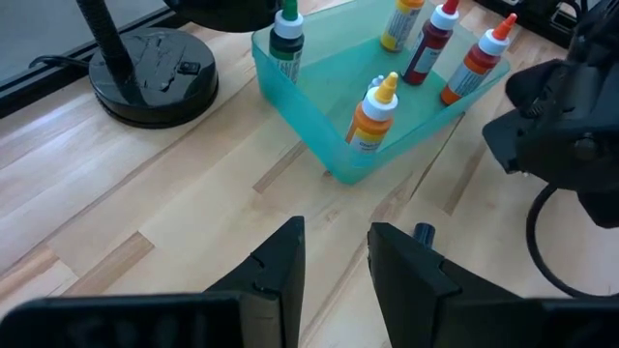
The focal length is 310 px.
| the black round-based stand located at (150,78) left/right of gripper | Left. |
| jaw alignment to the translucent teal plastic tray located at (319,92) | 0 centimetres to the left and 2 centimetres up. |
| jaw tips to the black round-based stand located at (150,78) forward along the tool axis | 24 centimetres. |
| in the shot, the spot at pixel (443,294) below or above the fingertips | Below. |
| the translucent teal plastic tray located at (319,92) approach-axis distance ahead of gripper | 30 centimetres. |
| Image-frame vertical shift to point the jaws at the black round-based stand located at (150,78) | Up. |
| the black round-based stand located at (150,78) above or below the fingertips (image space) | Above. |
